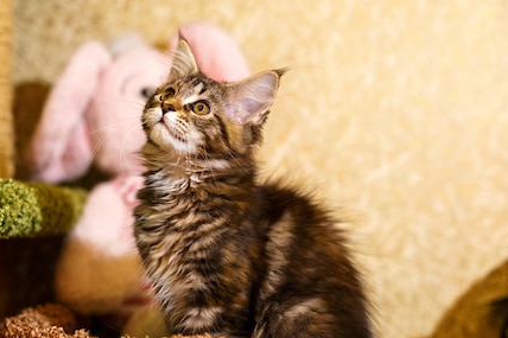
Can you see whether the spot at (205, 176) or the spot at (272, 12) is farther from the camera?
A: the spot at (272, 12) B: the spot at (205, 176)
A: the spot at (272, 12)
Give the 3D distance separating the spot at (316, 112) and the pink plush toy near (114, 148).
A: 474 mm B: 216 mm
B: 216 mm
What is the range offset of the pink plush toy near (114, 148) behind the spot at (236, 90)?
A: 126 mm B: 88 mm C: 179 mm
C: 179 mm
Length of the straight line joining the spot at (272, 12) and the spot at (205, 176)?
A: 180 mm B: 305 mm
B: 305 mm
What's the camera's distance to the spot at (316, 112)?
A: 142 mm B: 537 mm C: 1045 mm D: 276 mm
C: 1045 mm
